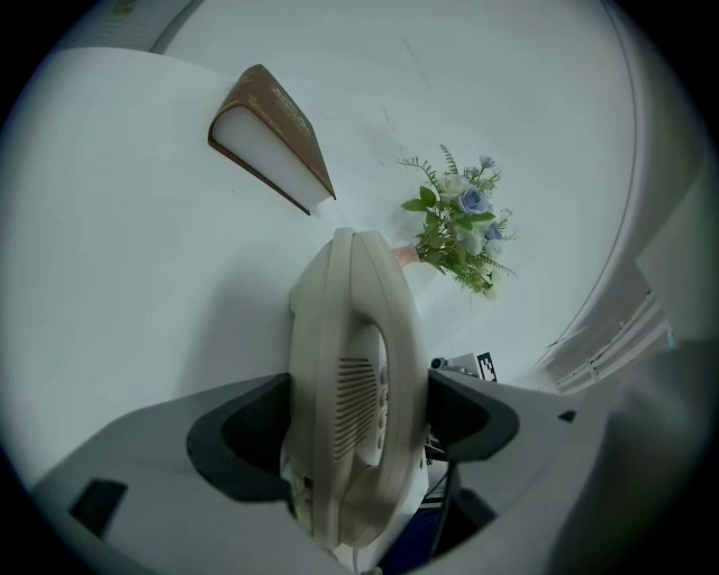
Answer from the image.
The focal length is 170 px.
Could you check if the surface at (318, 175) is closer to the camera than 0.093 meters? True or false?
false

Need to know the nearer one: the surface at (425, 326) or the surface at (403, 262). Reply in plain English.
When the surface at (425, 326) and the surface at (403, 262) are compared by distance to the camera, the closer is the surface at (403, 262).

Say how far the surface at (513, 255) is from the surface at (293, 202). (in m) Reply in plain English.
Measured in 3D, the distance from the surface at (513, 255) to the surface at (293, 202) is 0.687 meters.

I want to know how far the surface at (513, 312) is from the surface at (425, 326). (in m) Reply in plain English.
distance from the surface at (513, 312) to the surface at (425, 326) is roughly 0.503 meters

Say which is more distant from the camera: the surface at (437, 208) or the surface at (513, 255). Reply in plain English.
In this photo, of the surface at (437, 208) and the surface at (513, 255), the more distant one is the surface at (513, 255).

